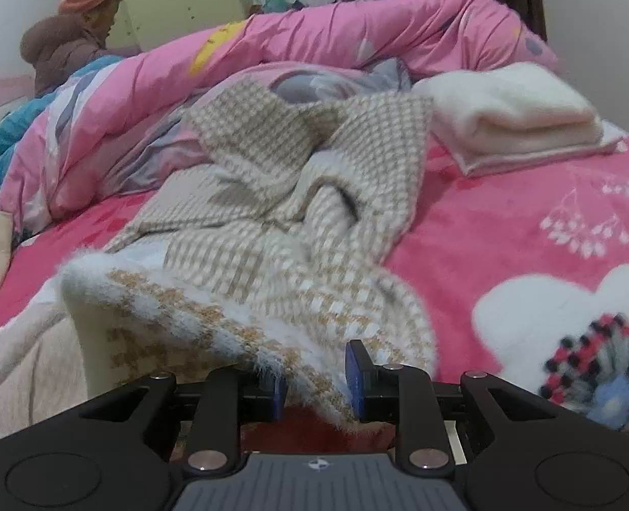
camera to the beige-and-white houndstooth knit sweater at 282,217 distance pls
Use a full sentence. The beige-and-white houndstooth knit sweater at 282,217 is at a depth of 16.2 inches.
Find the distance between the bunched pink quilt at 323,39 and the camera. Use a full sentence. The distance from the camera to the bunched pink quilt at 323,39 comes out to 26.1 inches.
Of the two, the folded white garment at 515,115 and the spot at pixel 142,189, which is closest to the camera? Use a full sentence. Checking the folded white garment at 515,115 against the spot at pixel 142,189, the one with less depth is the folded white garment at 515,115.
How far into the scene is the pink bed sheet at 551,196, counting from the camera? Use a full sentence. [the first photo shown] The pink bed sheet at 551,196 sits 13.8 inches from the camera.
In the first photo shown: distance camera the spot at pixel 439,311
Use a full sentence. Looking through the camera, the spot at pixel 439,311 is about 10.3 inches away.
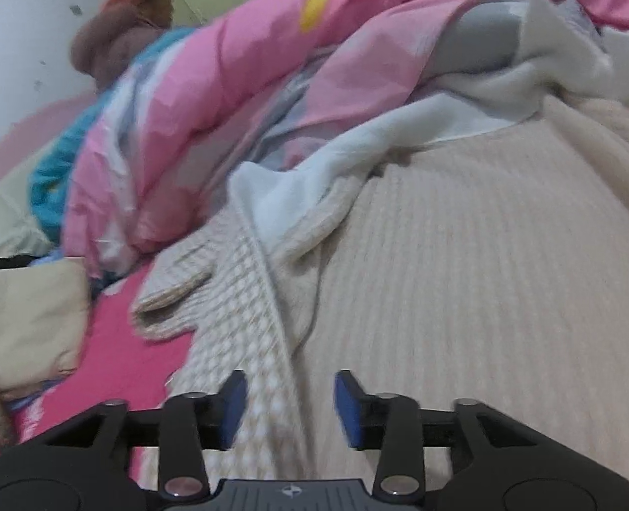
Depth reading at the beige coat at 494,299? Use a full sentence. From the lens, the beige coat at 494,299 is about 8.1 inches away.
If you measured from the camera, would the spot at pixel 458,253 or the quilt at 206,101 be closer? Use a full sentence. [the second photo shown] Of the spot at pixel 458,253 and the quilt at 206,101, the shallower in depth is the spot at pixel 458,253.
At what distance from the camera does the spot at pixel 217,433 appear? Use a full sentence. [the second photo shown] The camera sees the spot at pixel 217,433 at a depth of 3.2 inches.
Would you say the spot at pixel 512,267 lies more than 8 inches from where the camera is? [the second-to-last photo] Yes
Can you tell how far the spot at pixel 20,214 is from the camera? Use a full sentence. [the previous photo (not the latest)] Along the camera's viewing axis, the spot at pixel 20,214 is 26.2 inches out.
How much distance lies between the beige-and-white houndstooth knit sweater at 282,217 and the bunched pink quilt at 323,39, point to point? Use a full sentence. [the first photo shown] The actual distance between the beige-and-white houndstooth knit sweater at 282,217 and the bunched pink quilt at 323,39 is close to 18.2 inches.
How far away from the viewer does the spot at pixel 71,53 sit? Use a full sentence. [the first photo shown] The spot at pixel 71,53 appears at a camera distance of 33.6 inches.
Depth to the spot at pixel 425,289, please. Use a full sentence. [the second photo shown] From the lens, the spot at pixel 425,289 is about 9.6 inches away.
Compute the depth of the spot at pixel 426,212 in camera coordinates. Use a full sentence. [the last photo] Along the camera's viewing axis, the spot at pixel 426,212 is 12.2 inches out.
